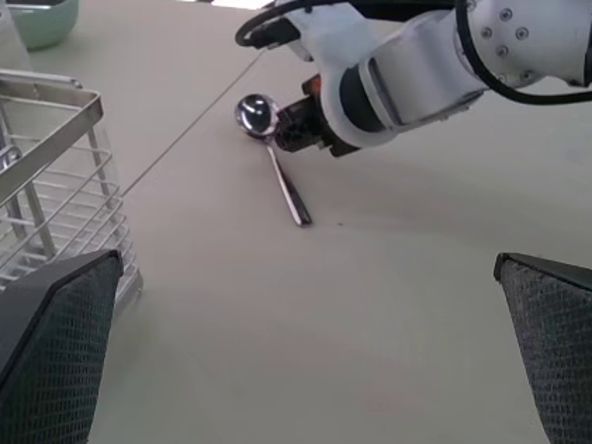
Judging by depth only, is the surface at x=269, y=167 nearer to the viewer than the surface at x=80, y=278? Write 1 for yes and 0 for no.
Answer:
0
i need the depth for the surface at x=245, y=103
(Unit: inches)
Answer:
approx. 19 inches
From the camera, how far is the surface at x=550, y=367, in inches?
Answer:
approx. 3 inches
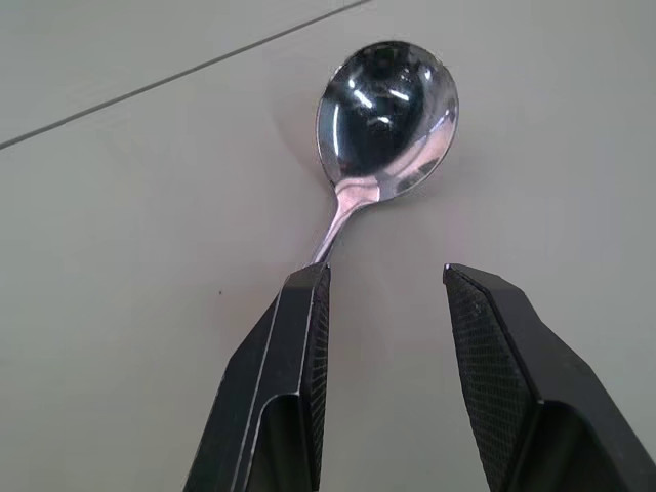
Judging by depth only, is the surface at x=505, y=408 nearer to the viewer than the surface at x=435, y=221? Write 1 for yes and 0 for no.
Answer:
1
i need the depth for the surface at x=391, y=105
(Unit: inches)
Answer:
approx. 5 inches
From the camera, how far is the surface at x=256, y=215, in inches?
Answer:
approx. 5 inches
